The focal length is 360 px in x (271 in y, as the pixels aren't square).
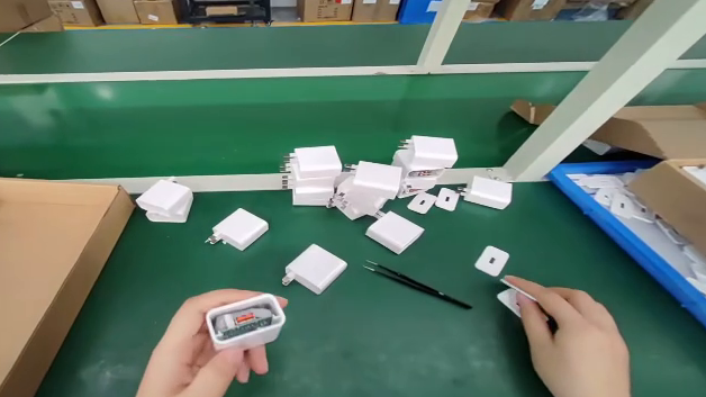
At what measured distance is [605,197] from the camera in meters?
0.610

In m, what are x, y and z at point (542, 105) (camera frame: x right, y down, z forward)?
(0.327, -0.222, 0.700)

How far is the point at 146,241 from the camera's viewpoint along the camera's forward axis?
0.433 meters

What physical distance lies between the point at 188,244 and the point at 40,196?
0.718 ft

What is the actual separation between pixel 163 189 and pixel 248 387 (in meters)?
0.299

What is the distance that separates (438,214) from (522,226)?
11.4cm

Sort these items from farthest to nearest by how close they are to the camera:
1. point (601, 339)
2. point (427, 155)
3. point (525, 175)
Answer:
point (525, 175) → point (427, 155) → point (601, 339)

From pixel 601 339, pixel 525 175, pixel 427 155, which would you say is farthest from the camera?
pixel 525 175

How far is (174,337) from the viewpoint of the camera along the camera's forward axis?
24.0cm

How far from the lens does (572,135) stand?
1.700ft

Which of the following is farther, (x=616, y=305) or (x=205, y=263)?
(x=616, y=305)

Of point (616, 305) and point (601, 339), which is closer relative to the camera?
point (601, 339)

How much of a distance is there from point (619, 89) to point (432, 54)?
0.469m

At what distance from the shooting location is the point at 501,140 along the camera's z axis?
81.2 cm

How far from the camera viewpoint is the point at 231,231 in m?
0.442

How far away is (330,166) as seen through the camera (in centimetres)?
43.8

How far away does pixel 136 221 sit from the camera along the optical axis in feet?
1.474

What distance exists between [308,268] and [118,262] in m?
0.235

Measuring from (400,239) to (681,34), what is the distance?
38.1cm

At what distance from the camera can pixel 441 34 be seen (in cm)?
77.1

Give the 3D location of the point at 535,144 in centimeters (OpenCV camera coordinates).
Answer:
(25.3, -10.6, 57.3)

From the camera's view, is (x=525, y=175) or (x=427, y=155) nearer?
(x=427, y=155)

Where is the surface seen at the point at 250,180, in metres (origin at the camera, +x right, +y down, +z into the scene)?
(-0.155, -0.036, 0.519)
